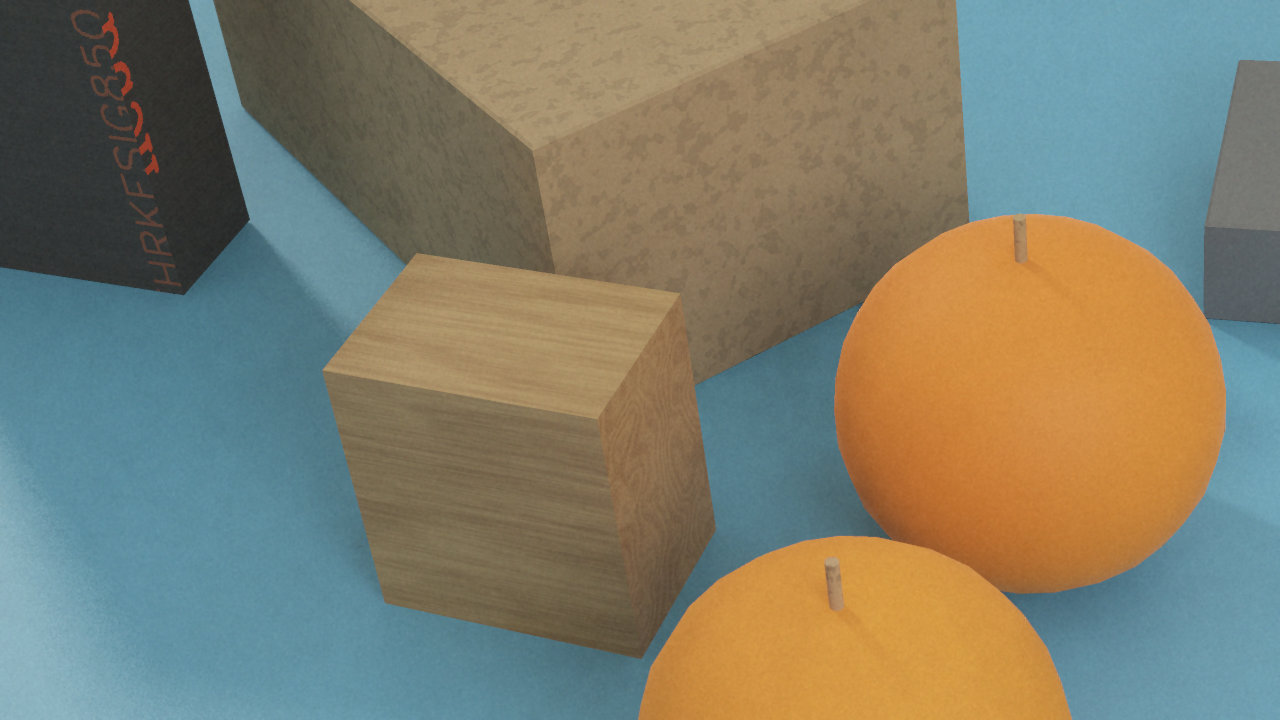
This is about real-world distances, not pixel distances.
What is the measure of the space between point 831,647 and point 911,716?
1.8cm

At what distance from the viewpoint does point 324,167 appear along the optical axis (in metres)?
0.66

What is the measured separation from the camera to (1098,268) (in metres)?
0.48

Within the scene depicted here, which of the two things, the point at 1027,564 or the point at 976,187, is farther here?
the point at 976,187

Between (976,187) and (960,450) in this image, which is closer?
(960,450)

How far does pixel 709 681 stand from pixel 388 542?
129mm

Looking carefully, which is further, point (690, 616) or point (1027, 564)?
point (1027, 564)

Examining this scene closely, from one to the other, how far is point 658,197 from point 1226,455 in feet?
0.45

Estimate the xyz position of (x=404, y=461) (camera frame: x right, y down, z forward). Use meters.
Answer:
(-0.049, 0.021, 0.501)

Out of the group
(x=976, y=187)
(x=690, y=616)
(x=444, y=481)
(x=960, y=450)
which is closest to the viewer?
(x=690, y=616)

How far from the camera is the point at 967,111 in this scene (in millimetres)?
659

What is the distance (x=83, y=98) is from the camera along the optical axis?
60.6 centimetres

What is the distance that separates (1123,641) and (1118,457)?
0.05 meters

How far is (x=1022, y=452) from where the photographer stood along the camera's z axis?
463 mm

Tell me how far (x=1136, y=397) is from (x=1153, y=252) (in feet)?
0.46

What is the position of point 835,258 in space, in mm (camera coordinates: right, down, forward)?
(47, -24, 584)

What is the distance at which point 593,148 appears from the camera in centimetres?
52.8

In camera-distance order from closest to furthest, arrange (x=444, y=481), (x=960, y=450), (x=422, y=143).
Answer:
(x=960, y=450), (x=444, y=481), (x=422, y=143)

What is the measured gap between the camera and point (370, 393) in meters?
0.49

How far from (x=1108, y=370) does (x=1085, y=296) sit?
0.053 feet

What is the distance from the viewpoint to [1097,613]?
502mm

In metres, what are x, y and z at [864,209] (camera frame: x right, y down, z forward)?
(0.054, -0.036, 0.581)

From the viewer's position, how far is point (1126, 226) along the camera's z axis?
1.993 ft
